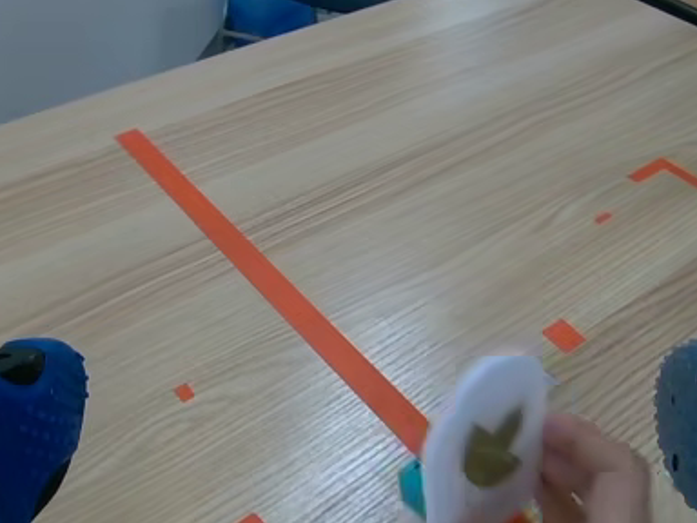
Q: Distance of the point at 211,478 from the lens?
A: 0.334 metres.
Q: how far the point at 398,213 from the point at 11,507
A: 0.410 metres.
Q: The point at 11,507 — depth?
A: 0.094 metres.
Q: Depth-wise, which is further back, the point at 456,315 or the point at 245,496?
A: The point at 456,315.
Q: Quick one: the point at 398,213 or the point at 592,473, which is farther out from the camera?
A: The point at 398,213.
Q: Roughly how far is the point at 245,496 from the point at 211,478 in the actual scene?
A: 0.020 metres.
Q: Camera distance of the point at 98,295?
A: 0.418 metres.
